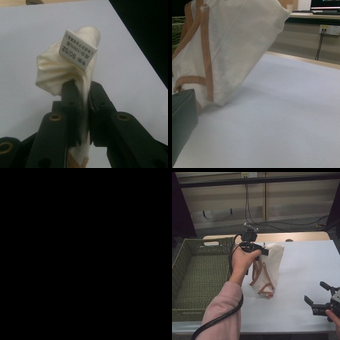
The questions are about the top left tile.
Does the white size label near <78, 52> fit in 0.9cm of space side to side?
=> no
